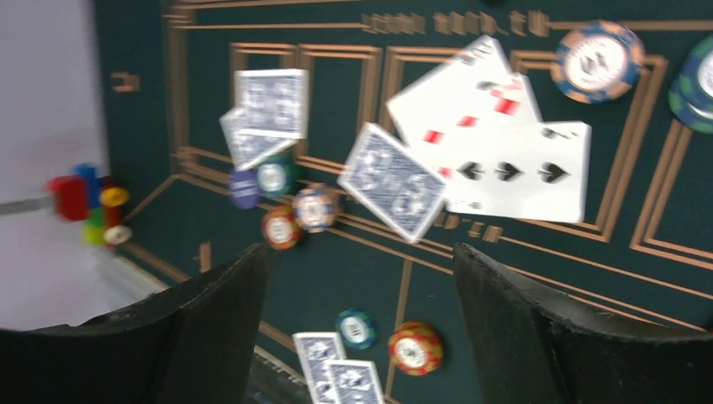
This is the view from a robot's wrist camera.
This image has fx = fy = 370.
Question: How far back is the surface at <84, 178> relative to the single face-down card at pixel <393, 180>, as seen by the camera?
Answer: 0.235 metres

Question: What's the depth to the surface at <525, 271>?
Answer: 0.256 metres

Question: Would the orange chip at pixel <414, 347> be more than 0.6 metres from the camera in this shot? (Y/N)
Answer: N

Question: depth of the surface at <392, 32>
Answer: 0.275 metres

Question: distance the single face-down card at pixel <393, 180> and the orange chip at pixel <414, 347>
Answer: 0.137 metres

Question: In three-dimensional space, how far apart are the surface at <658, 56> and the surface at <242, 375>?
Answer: 0.252 metres

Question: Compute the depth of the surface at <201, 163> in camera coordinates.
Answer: 0.441 metres

